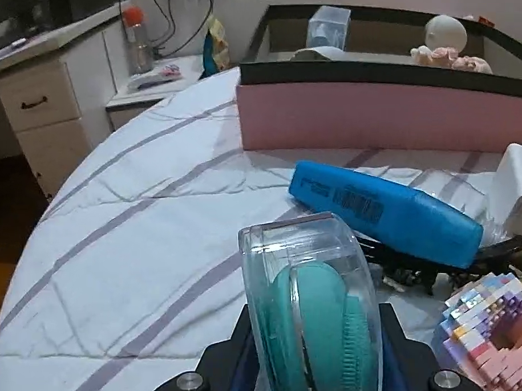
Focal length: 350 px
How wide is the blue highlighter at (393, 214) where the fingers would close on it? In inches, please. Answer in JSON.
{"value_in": 1.0}
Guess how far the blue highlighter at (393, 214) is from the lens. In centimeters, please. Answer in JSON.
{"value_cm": 13.8}
